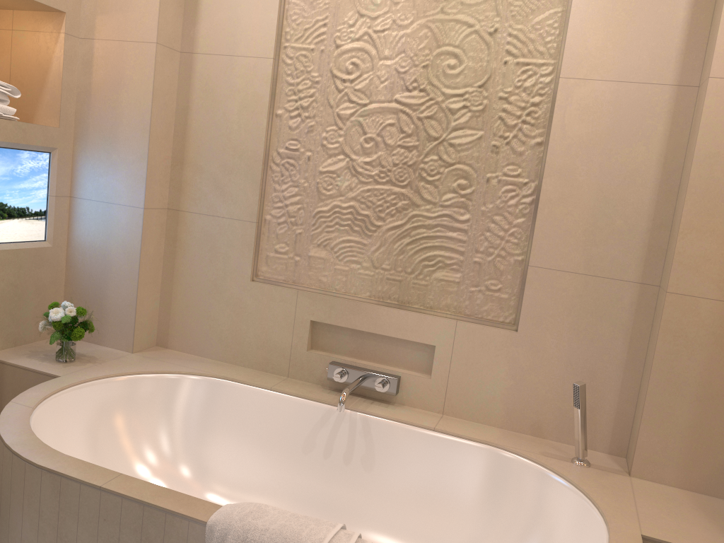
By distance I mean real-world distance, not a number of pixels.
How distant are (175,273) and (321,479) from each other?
1062 millimetres

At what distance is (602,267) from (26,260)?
7.07 ft

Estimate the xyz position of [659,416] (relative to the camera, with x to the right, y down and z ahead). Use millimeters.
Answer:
(926, 452, 1952)

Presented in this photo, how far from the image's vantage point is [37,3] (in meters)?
2.34

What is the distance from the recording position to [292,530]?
1.38 metres

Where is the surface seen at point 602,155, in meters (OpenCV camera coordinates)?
(0.80, -0.38, 2.08)

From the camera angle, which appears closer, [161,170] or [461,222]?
[461,222]

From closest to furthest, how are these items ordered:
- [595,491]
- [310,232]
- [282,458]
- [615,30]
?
[595,491]
[615,30]
[282,458]
[310,232]

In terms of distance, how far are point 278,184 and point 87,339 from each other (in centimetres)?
106

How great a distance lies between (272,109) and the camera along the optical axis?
246 cm

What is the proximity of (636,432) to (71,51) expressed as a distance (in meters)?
2.52

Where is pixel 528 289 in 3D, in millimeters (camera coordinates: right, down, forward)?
(582, 63, 2193)

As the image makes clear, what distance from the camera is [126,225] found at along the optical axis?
2.54 metres

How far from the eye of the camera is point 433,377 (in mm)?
2333

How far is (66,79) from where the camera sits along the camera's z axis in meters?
2.50

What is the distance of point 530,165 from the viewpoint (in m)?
2.18

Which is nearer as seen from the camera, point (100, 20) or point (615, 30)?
point (615, 30)

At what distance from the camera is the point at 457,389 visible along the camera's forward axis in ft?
7.57

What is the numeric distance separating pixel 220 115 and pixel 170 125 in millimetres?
227

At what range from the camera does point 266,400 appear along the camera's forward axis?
2382 millimetres

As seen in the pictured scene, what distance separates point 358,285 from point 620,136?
41.6 inches

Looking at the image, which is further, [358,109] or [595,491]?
[358,109]

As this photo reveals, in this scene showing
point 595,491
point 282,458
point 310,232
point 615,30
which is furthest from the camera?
point 310,232
